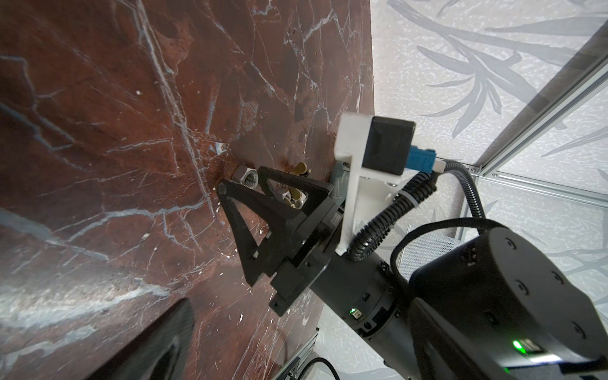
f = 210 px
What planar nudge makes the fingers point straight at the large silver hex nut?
left by 0.051 metres, then up by 0.011 metres
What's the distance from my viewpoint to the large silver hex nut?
roughly 0.195 metres
